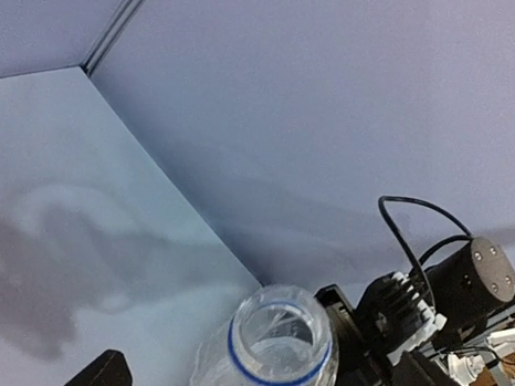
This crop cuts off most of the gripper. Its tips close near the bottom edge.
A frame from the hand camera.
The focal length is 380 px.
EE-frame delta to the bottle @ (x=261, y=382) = left: 0.000m; down: 0.001m; back: 0.002m
